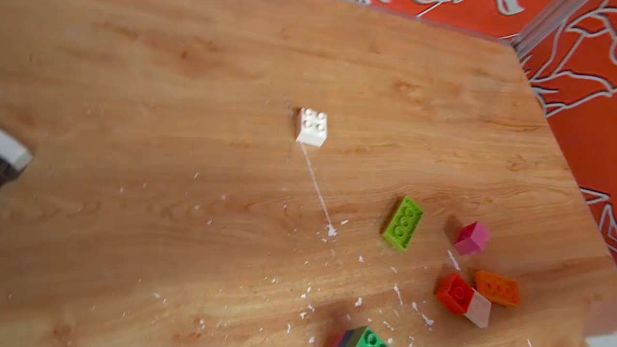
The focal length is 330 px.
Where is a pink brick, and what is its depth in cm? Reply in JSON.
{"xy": [474, 235], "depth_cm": 40.4}
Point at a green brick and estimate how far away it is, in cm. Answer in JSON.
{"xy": [399, 231], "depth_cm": 38.7}
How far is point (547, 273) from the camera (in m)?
0.482
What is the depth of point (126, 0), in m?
0.363
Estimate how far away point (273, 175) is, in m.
0.357
